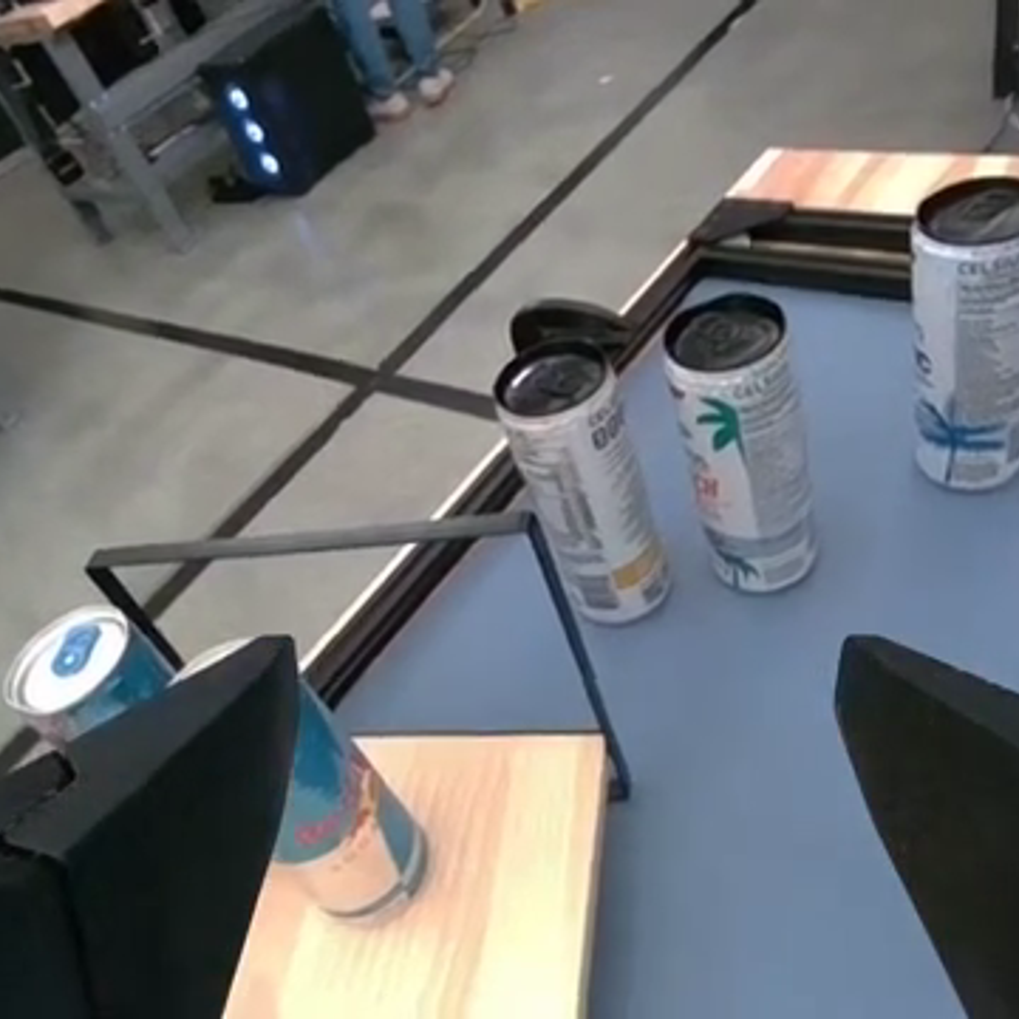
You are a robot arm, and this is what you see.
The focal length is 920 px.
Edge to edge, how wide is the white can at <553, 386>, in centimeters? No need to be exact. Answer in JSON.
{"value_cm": 5}
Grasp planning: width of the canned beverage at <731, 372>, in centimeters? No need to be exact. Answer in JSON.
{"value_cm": 5}
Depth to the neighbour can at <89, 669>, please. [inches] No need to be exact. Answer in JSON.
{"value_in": 14}
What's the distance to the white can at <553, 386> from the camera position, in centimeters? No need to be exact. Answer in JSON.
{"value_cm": 42}
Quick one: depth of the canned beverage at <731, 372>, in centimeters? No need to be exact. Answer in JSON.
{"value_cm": 39}
